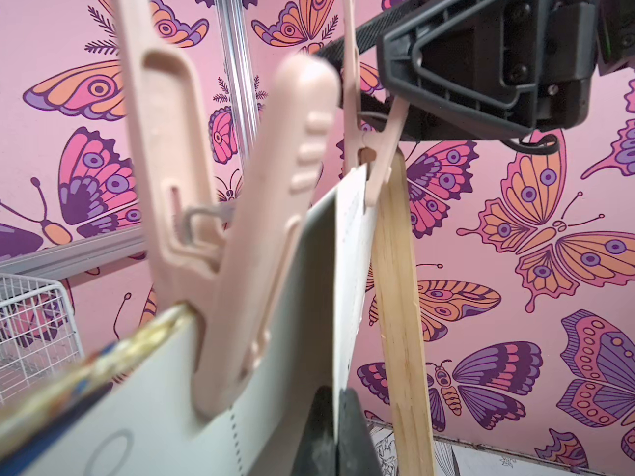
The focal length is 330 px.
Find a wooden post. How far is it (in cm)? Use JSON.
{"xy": [394, 257], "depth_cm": 20.6}
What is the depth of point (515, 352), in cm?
53.2
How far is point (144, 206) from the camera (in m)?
0.06
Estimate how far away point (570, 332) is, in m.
0.49
